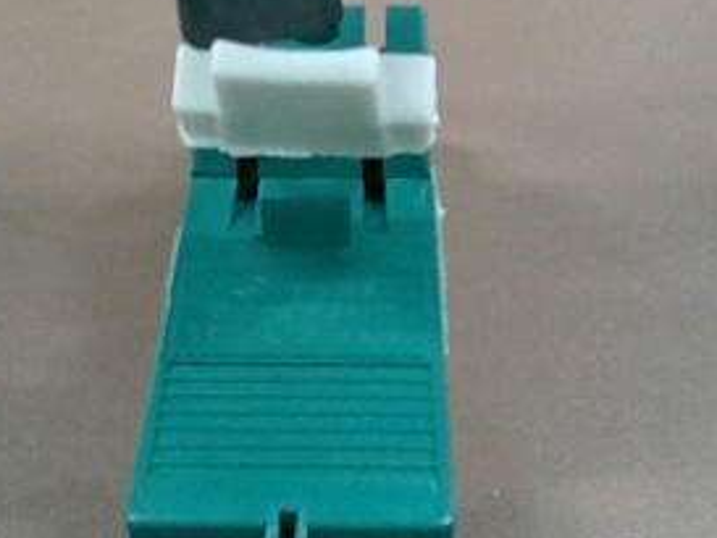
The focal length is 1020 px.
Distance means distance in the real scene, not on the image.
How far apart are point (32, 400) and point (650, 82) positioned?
16.7 centimetres

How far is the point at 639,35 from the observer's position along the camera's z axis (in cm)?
27.3

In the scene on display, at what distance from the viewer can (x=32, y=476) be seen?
17.2 centimetres

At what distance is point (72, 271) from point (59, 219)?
0.017 metres

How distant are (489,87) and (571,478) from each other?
0.116m

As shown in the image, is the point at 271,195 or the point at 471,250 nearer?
the point at 271,195

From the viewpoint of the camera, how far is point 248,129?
165 millimetres

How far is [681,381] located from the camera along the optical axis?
7.34 inches

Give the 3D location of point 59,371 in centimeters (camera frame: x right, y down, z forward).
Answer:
(-5.5, 1.9, 18.8)

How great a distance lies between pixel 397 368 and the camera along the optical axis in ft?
0.494

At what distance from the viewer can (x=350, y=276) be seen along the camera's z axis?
0.163 meters

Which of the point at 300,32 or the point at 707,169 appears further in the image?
the point at 707,169

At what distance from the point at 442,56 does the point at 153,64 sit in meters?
0.075

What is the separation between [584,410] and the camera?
0.182 meters

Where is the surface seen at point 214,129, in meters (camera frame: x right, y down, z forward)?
(-0.024, -0.023, 0.168)

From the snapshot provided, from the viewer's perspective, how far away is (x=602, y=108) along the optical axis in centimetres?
24.8

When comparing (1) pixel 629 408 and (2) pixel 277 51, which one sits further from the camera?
(1) pixel 629 408

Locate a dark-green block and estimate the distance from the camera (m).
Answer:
(292, 368), 0.150 m

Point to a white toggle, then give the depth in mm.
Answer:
(300, 95), 161 mm
